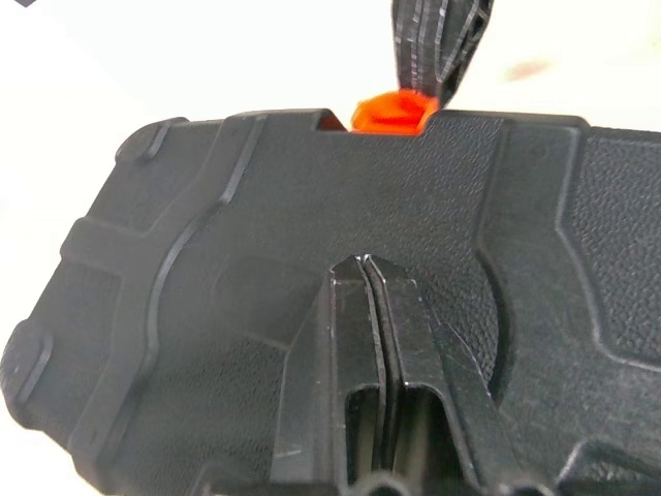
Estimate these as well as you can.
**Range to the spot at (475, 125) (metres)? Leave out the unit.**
0.113

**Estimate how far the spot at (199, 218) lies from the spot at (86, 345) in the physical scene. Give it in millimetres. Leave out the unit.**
61

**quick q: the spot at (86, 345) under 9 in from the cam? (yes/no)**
Yes

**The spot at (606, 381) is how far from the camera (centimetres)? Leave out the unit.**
8.1

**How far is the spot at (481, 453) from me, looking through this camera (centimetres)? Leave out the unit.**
5.4

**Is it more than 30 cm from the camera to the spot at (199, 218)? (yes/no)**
No

